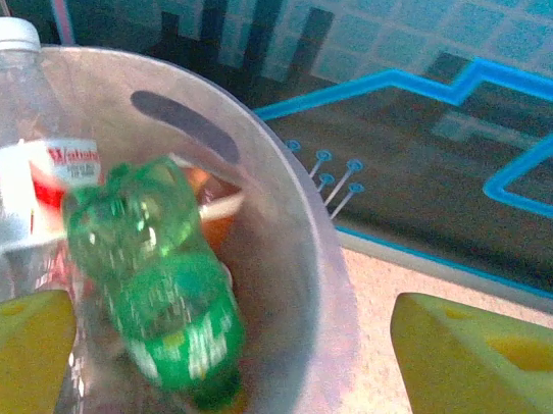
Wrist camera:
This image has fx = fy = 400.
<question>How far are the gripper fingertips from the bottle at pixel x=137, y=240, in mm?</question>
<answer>96 millimeters</answer>
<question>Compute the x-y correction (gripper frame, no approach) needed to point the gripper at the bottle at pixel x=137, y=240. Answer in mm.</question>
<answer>43 millimeters to the left, 37 millimeters down</answer>
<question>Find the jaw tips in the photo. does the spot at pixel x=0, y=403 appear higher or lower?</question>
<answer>lower</answer>
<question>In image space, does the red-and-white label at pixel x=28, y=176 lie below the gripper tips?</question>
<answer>no</answer>
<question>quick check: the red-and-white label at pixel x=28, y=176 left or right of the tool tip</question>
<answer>left</answer>
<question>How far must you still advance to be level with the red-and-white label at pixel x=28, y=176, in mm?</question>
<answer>95 millimeters</answer>
